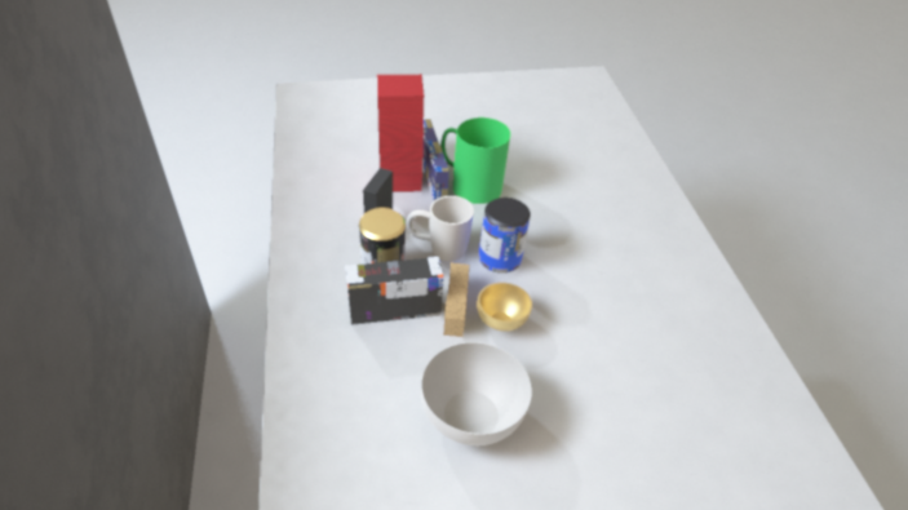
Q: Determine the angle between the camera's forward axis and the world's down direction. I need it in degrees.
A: 46 deg
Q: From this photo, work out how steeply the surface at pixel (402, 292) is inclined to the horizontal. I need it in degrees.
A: 90 deg
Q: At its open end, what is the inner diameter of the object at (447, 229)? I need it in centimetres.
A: 6.7cm
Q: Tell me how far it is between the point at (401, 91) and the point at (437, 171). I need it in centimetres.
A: 15.4cm
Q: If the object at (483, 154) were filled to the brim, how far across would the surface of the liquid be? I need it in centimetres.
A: 9.4cm
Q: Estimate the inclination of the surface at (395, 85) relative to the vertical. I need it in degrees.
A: 90 deg
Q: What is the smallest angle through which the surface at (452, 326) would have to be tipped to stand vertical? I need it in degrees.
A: 0 deg
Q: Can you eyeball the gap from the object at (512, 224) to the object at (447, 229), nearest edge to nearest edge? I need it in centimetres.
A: 1.8cm
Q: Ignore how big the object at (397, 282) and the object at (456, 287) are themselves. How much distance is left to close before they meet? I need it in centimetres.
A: 0.7cm
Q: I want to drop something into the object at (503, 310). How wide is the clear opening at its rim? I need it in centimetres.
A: 7.7cm
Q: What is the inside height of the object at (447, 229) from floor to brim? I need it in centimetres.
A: 8.3cm
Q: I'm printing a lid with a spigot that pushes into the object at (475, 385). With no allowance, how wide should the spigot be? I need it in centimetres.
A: 14.3cm
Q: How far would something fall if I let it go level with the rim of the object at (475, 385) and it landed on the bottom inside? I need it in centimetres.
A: 7.0cm
